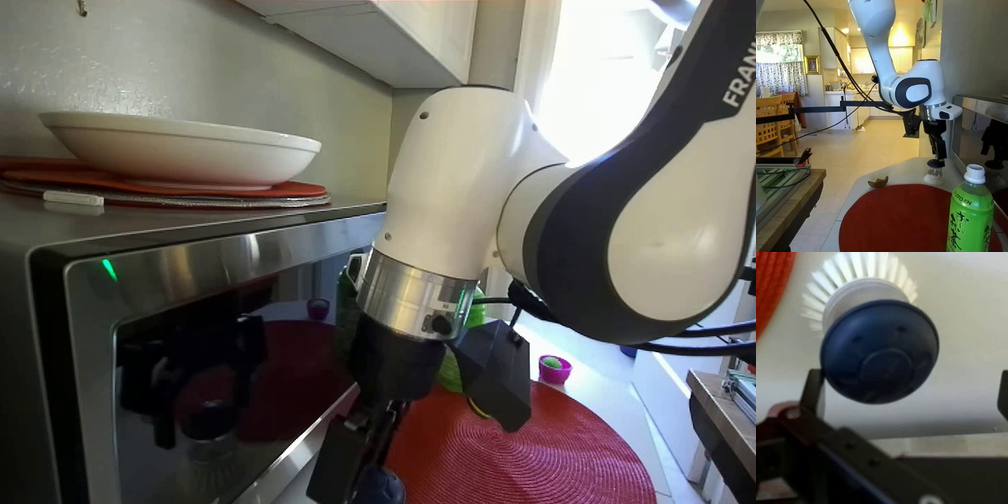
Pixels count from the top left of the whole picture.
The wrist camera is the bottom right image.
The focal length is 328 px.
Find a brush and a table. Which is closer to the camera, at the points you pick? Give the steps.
Brush: pixel (869, 325), depth: about 14.0 cm
Table: pixel (990, 262), depth: about 21.2 cm
Depths: 14.0 < 21.2
Closer to the camera: brush
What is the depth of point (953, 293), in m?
0.22
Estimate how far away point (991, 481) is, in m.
0.09
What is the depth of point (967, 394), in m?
0.27
